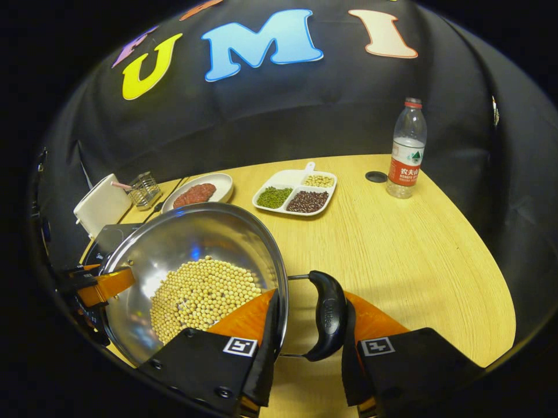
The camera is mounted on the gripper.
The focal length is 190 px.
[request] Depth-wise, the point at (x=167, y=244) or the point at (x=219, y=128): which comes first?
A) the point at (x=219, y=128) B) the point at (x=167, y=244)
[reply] B
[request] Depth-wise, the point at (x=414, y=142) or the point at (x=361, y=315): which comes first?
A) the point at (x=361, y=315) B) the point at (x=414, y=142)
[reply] A
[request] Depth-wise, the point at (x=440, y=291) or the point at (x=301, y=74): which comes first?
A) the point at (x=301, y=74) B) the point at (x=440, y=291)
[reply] B
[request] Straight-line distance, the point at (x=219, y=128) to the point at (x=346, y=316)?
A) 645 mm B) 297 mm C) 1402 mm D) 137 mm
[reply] A
